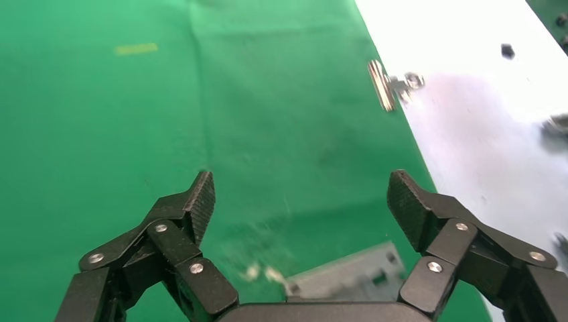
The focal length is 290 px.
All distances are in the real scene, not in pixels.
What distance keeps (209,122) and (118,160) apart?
0.345ft

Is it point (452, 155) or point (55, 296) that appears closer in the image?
point (55, 296)

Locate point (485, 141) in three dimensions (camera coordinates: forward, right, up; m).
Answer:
(0.376, 0.259, 0.030)

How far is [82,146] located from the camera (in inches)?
12.34

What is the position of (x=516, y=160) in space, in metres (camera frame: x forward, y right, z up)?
(0.369, 0.294, 0.005)

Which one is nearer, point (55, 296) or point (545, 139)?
point (55, 296)

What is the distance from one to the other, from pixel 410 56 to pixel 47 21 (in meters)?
0.497

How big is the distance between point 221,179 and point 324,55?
223 mm

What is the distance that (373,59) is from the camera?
404 millimetres

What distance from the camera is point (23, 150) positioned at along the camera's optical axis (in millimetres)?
306

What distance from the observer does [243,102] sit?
356 millimetres

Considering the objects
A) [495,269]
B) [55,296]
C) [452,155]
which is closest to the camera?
[495,269]

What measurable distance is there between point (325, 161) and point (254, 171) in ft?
0.265

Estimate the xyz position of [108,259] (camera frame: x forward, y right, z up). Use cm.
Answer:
(8.9, -5.4, -2.9)

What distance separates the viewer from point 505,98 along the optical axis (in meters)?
0.411

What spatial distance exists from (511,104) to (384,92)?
191mm

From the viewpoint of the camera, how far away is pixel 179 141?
1.073 feet

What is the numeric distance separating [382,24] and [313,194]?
304 mm

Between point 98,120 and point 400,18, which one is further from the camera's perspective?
point 400,18

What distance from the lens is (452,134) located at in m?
0.375

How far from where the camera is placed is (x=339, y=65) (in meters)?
0.395

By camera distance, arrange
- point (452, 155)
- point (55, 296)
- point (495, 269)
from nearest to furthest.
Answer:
1. point (495, 269)
2. point (55, 296)
3. point (452, 155)

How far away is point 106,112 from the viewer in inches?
13.08
